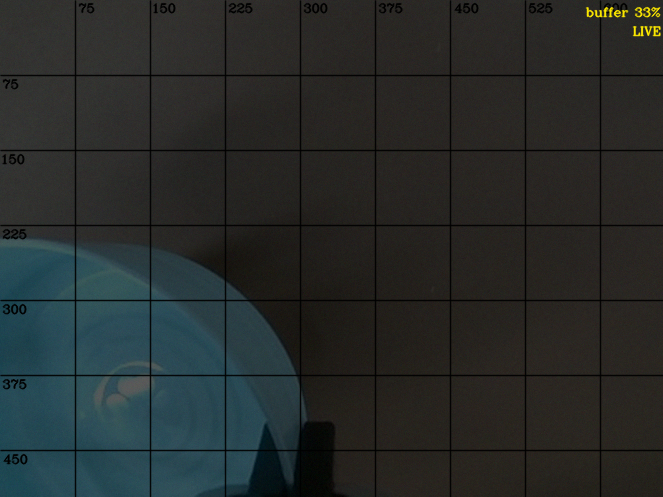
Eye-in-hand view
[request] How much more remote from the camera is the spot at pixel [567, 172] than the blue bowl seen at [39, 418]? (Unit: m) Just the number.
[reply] 0.220
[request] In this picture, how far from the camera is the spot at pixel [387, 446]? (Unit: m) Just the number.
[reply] 0.553
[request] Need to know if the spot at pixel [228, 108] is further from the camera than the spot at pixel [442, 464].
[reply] no
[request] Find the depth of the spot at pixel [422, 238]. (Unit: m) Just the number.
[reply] 0.460
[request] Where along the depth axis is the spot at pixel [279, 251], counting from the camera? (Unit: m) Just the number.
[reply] 0.485
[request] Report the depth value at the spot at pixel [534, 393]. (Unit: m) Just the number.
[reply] 0.502
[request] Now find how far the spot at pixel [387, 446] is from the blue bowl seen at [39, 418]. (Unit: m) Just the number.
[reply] 0.398
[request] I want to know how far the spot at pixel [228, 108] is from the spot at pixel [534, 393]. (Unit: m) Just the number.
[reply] 0.316
